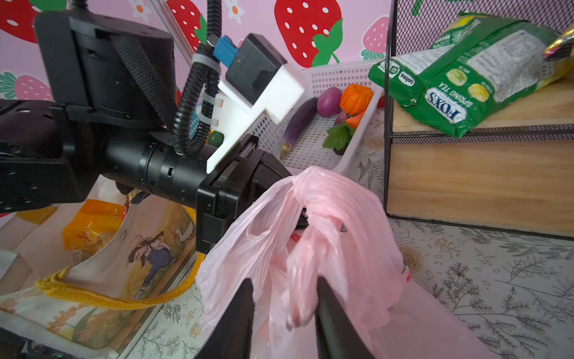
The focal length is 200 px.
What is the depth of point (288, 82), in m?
0.12
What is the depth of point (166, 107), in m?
0.14
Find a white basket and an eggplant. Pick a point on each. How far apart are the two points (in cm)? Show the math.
White basket: at (308, 153), depth ≈ 49.2 cm
Eggplant: at (305, 112), depth ≈ 54.5 cm
Gap in the image plane ≈ 10.9 cm
Depth gap = 54.5 − 49.2 = 5.3 cm
Straight-line distance = √(gap in the image plane² + depth gap²) = √(10.9² + 5.3²) = 12.1 cm
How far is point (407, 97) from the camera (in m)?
0.22
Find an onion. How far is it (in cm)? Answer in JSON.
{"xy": [327, 105], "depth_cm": 51.0}
